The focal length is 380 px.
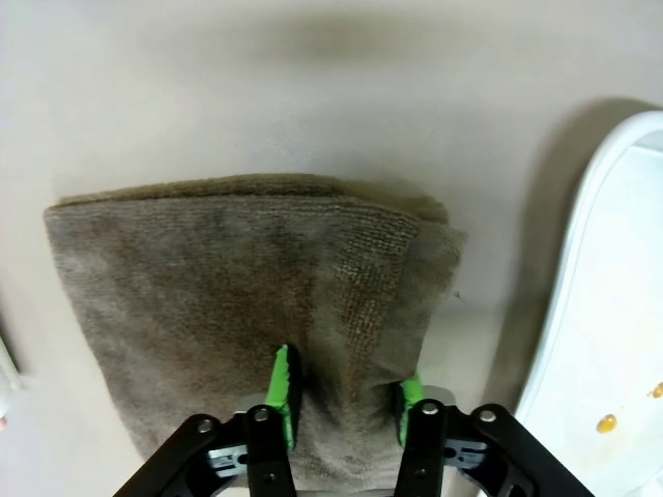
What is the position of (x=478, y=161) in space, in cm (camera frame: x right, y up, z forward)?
(5.4, 3.5, 12.9)

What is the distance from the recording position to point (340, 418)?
141 millimetres

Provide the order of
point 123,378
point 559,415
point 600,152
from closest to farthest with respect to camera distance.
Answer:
point 600,152 → point 123,378 → point 559,415

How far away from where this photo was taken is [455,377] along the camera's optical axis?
0.549ft

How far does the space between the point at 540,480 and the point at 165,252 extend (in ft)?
0.45

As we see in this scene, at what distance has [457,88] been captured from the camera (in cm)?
11.9

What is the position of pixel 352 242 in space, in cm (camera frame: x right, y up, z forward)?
(0.7, 0.4, 11.8)

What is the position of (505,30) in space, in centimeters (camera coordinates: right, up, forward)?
(6.3, 8.2, 10.9)

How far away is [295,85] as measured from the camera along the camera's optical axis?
0.12m

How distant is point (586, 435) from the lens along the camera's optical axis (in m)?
0.19

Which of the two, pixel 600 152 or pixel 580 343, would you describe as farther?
pixel 580 343

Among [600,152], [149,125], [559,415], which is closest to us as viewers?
[600,152]

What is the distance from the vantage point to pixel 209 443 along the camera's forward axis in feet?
0.28

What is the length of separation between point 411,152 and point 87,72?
13.0cm

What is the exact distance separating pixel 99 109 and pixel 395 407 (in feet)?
0.52

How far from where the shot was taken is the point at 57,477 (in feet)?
0.75

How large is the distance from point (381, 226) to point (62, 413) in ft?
0.77

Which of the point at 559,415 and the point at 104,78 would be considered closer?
the point at 104,78

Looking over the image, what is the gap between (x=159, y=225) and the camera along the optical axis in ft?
0.42

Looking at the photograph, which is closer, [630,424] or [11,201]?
[11,201]

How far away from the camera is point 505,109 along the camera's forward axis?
121 millimetres

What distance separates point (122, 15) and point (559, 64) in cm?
16.7

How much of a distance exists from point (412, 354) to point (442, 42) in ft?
0.36
